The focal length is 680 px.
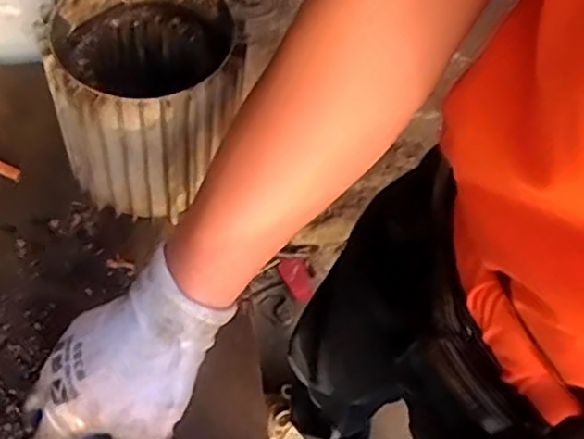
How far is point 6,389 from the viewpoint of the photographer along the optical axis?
0.476 meters

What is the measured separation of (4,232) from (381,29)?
351 mm

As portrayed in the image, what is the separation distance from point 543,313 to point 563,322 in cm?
1.3

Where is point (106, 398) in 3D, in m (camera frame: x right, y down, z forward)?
(-0.103, 0.099, 0.368)

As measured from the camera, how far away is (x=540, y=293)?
0.351m

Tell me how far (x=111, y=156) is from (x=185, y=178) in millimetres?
61

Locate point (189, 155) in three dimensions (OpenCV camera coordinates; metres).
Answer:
(-0.076, -0.047, 0.494)

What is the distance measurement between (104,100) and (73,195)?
0.496 ft

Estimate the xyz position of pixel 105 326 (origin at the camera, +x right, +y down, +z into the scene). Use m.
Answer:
(-0.109, 0.063, 0.390)

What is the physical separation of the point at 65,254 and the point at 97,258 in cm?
2.7

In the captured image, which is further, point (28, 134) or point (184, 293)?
point (28, 134)

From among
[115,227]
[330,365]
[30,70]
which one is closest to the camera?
[115,227]

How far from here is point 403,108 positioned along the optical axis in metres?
0.382

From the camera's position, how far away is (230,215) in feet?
1.249

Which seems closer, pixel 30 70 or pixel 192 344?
pixel 192 344

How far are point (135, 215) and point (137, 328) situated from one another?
0.196m

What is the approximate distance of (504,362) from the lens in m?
0.435

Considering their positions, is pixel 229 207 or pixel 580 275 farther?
pixel 229 207

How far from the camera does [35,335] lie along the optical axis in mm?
499

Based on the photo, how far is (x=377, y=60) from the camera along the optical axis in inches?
14.30

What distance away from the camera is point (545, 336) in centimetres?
36.5

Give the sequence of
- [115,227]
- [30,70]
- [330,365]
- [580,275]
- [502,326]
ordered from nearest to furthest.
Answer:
[580,275] → [502,326] → [115,227] → [30,70] → [330,365]

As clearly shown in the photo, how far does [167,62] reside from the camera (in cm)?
51.1
